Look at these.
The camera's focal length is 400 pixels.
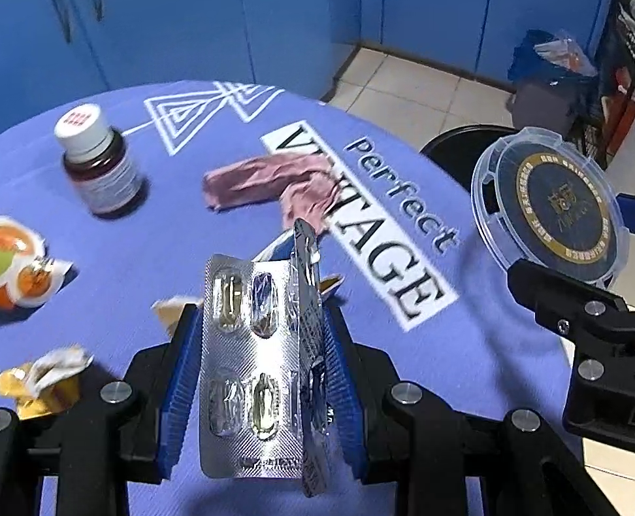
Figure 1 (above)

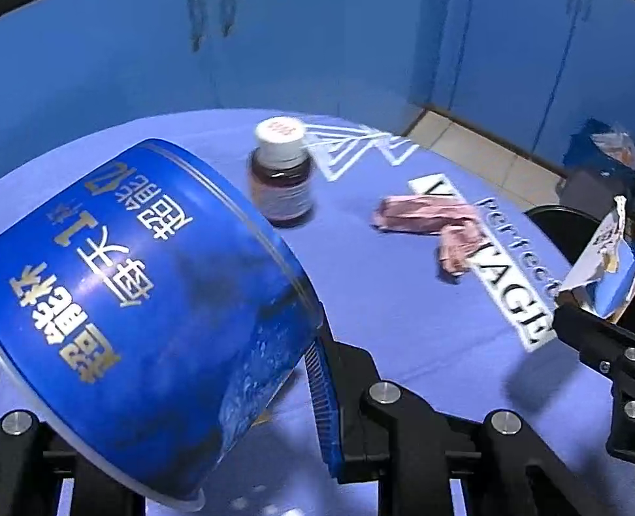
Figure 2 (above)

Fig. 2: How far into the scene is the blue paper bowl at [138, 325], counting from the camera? 5.8 centimeters
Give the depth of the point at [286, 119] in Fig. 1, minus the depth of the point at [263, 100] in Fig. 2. -38.3 centimeters
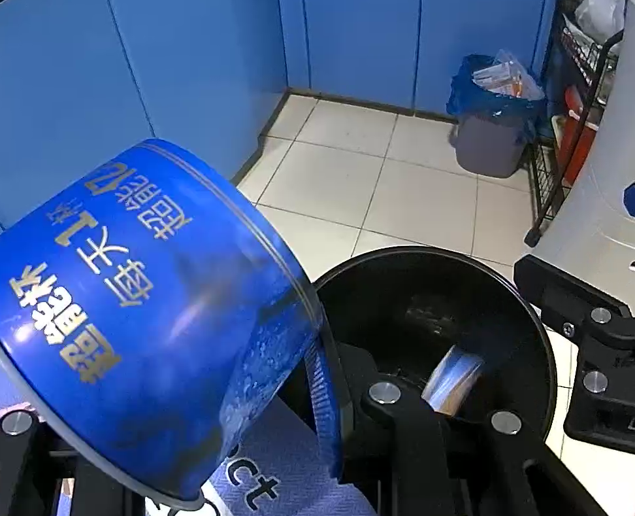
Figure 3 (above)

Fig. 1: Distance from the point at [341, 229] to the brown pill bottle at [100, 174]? 14.4 centimeters
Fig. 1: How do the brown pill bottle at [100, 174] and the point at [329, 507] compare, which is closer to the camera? the point at [329, 507]
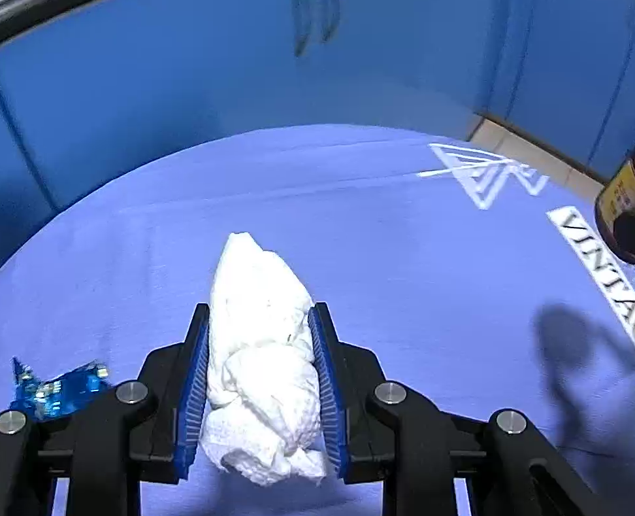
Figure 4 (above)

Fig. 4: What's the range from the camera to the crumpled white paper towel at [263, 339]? 10.5 centimeters
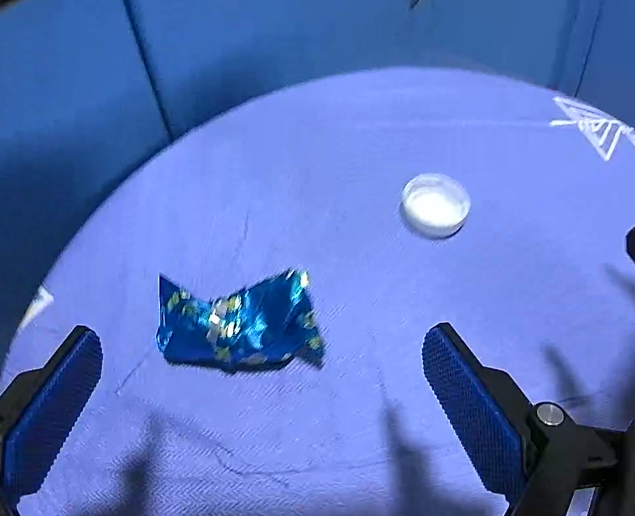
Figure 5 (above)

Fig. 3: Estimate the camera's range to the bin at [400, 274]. 34.6 centimeters
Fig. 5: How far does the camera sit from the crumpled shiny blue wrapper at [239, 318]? 16.7 centimeters
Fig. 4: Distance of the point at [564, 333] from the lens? 22.9 centimeters
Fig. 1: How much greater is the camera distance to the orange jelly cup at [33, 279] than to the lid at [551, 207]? 3.7 centimeters
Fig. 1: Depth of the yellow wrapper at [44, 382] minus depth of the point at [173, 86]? -17.9 centimeters
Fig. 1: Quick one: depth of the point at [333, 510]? 14.7 centimeters
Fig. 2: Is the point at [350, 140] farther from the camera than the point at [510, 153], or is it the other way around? the point at [510, 153]
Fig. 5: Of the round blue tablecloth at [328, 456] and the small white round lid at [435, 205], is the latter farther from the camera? yes
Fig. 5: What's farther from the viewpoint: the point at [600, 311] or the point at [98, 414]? the point at [600, 311]
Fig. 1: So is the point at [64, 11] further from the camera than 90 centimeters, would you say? no
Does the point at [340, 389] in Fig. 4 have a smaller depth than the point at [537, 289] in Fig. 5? yes
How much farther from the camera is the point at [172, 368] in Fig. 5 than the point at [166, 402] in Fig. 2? 11.7 centimeters
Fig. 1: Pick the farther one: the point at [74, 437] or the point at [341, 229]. the point at [341, 229]
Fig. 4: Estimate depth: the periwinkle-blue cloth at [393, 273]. 25.8 centimeters
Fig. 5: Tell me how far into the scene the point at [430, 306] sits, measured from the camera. 19.6 centimeters
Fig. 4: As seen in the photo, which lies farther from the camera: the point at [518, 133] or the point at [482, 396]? the point at [518, 133]
